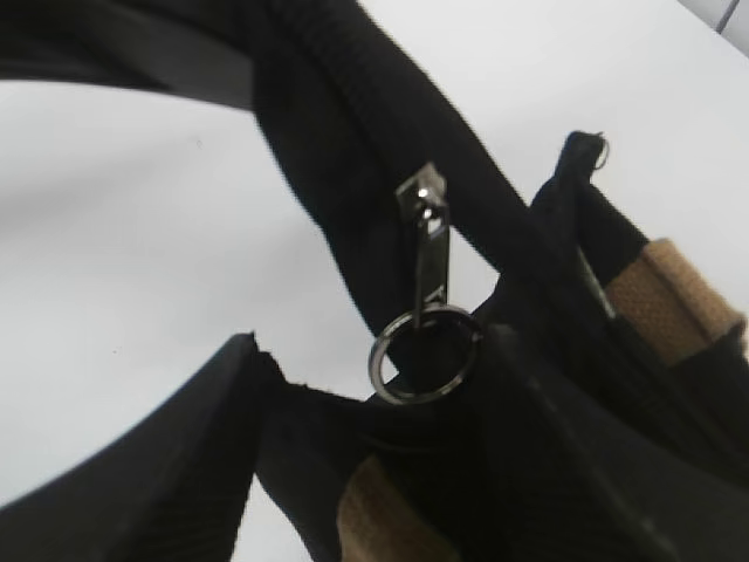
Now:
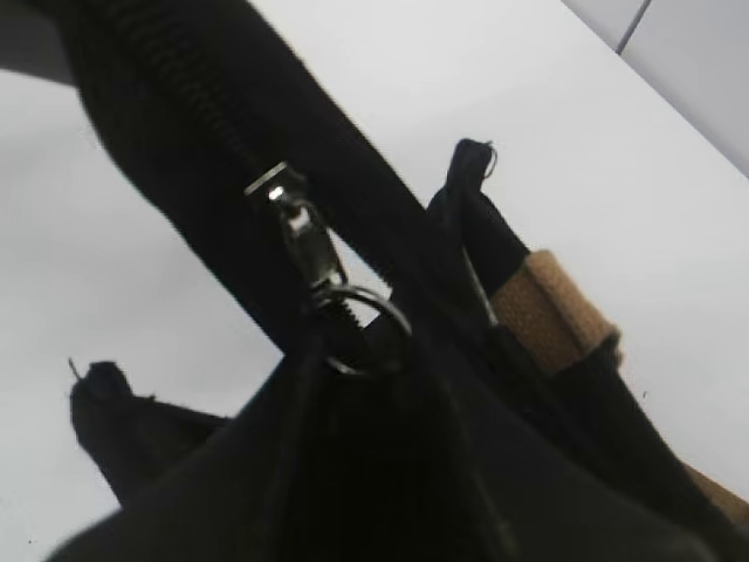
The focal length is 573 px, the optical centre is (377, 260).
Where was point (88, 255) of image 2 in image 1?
[198, 254]
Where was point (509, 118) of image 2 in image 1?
[602, 106]
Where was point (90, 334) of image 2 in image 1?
[202, 326]
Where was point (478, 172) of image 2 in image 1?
[589, 163]
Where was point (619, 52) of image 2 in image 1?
[719, 30]
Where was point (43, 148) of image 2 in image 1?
[155, 156]
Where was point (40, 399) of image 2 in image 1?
[160, 386]
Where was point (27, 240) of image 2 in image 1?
[144, 241]
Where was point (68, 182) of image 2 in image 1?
[178, 186]
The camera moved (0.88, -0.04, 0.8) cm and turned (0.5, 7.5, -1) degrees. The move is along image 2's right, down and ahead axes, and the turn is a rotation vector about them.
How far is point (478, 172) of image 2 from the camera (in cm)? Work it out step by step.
Same point in image 1: (589, 163)
Lens distortion: small
With the camera's turn undone = (589, 163) rotated by (-0.5, -7.5, 1) degrees = (509, 175)
Parallax in x = 509 - 478 = 31 px
Pixels from centre = 509 - 377 = 132 px
Depth = (focal length * move right - pixels from centre * move ahead) / parallax = (573 * 0.88 - 132 * 0.8) / 31 = (504.24 - 105.6) / 31 = 398.64 / 31 = 12.9 cm
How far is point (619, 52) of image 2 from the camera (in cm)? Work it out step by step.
Same point in image 1: (719, 30)
Lens distortion: small
With the camera's turn undone = (719, 30) rotated by (-0.5, -7.5, 1) degrees = (627, 55)
Parallax in x = 627 - 619 = 8 px, too small to triangulate
Depth by eye ~ 41.7 cm
